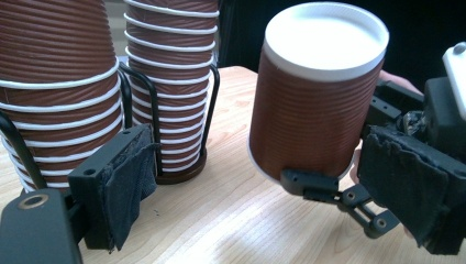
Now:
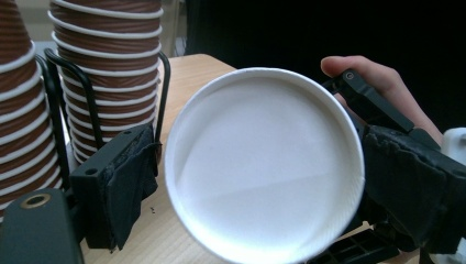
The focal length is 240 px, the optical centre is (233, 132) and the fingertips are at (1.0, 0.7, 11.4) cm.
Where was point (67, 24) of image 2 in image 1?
[140, 41]
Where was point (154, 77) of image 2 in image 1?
[206, 86]
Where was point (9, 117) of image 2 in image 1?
[94, 119]
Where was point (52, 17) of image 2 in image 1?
[128, 35]
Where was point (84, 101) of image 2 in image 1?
[149, 107]
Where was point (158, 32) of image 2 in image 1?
[212, 46]
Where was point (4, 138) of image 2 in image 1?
[88, 136]
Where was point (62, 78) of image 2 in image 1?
[131, 87]
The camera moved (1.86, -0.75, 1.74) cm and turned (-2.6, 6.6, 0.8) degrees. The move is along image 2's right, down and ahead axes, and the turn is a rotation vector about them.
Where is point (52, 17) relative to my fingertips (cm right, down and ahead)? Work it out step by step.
Match in image 1: (128, 35)
Lens distortion: small
Corrected for the turn = (128, 35) rotated by (2.6, -6.6, -0.8) degrees = (89, 17)
Shift in x = 89 − 52 = 37 px
Pixels from centre = 89 − 233 = -144 px
Depth = (focal length × move right − pixels from centre × move ahead) / shift = (240 × 1.86 − (-144) × 1.74) / 37 = (446.4 − (-250.56)) / 37 = 696.96 / 37 = 18.8 cm
Right of the camera ≈ -14.4 cm
Down from the camera ≈ -9.1 cm
Offset = (right, down, depth) − fingertips = (-14.4, -9.1, 18.8) − (1.0, 0.7, 11.4) = (-15.4, -9.8, 7.4) cm
Between the fingers? no
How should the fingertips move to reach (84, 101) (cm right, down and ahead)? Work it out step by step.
Match in image 1: (149, 107)
Lens distortion: small, but the shift is too small to rely on once the turn is undone
Estimated depth ≈ 20.8 cm
Right of the camera ≈ -13.1 cm
Down from the camera ≈ -2.7 cm
Offset = (right, down, depth) − fingertips = (-13.1, -2.7, 20.8) − (1.0, 0.7, 11.4) = (-14.1, -3.4, 9.4) cm
Between the fingers? no
